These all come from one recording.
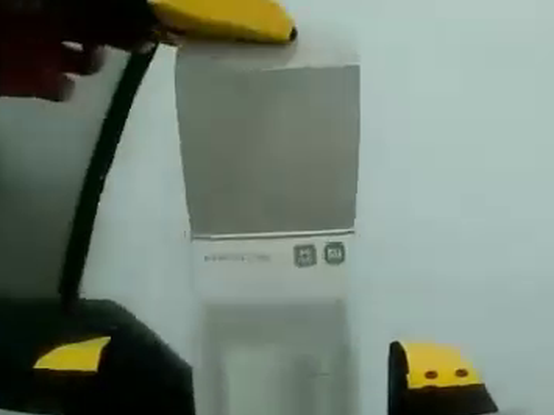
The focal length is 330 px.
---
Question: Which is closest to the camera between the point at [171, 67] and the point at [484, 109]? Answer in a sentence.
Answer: The point at [484, 109] is closest.

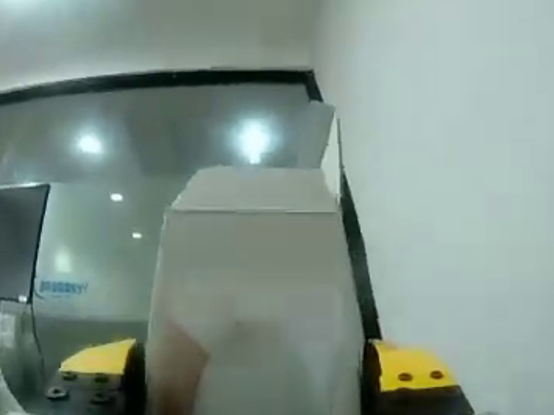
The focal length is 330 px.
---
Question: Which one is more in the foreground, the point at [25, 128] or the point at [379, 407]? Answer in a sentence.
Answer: The point at [379, 407] sits closer.

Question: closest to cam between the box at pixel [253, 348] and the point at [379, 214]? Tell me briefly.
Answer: Going with the box at pixel [253, 348].

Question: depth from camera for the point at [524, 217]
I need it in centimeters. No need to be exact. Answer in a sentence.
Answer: The point at [524, 217] sits about 50cm away.

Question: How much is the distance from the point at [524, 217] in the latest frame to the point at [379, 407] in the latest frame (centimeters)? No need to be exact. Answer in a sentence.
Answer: The distance is about 62cm.

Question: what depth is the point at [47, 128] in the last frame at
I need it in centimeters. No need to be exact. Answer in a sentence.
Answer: It's 124cm away.

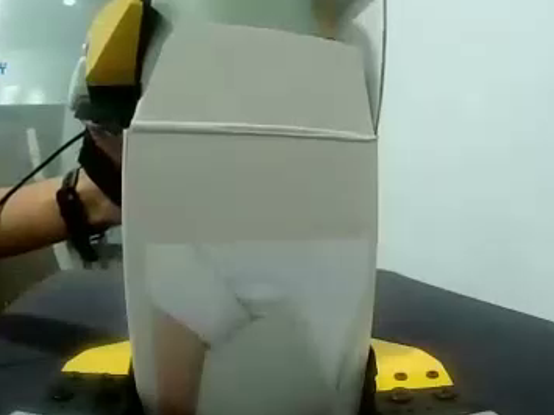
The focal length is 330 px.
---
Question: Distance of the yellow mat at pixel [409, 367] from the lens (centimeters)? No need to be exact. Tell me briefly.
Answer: Roughly 8cm.

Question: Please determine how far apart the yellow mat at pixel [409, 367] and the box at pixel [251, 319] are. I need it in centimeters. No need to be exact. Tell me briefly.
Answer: Approximately 5cm.

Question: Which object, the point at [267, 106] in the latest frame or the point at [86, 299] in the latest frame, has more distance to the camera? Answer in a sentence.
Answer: The point at [86, 299] in the latest frame is further away.

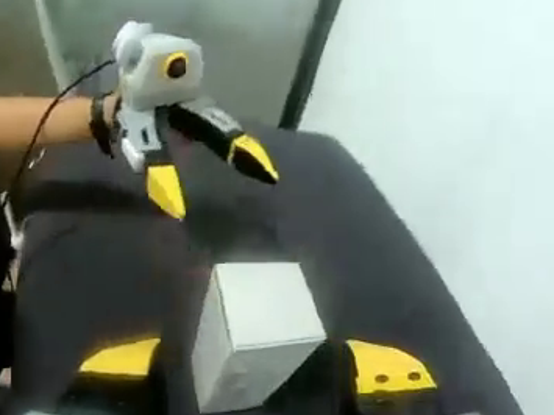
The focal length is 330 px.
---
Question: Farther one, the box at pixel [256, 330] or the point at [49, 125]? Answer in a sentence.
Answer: The farther one is the point at [49, 125].

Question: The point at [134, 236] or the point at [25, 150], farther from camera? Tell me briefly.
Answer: The point at [134, 236].

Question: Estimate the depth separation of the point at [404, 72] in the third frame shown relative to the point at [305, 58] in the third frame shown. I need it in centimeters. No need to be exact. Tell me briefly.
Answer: Estimated 54cm.

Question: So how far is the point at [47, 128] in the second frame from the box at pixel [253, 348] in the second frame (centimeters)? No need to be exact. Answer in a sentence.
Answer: That's roughly 161cm.

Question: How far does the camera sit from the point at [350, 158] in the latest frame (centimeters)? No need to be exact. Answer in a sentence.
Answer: I'd say 84cm.

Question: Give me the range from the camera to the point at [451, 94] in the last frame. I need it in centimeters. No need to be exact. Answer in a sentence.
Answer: The depth is 54cm.

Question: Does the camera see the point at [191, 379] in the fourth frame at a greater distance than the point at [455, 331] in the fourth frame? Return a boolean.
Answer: false

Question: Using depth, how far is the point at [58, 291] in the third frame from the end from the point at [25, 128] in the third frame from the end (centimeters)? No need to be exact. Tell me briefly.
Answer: Straight line: 84cm.

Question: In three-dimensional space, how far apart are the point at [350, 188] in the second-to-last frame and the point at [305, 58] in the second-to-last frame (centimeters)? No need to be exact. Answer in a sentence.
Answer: I get 4cm.

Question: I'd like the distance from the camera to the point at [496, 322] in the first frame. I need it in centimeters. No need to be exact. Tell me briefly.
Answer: Somewhere near 33cm.

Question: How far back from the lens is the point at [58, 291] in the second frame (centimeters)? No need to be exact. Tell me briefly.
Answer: 96cm or so.

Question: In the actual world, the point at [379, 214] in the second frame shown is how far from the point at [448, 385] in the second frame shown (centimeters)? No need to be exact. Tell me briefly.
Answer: Straight line: 104cm.

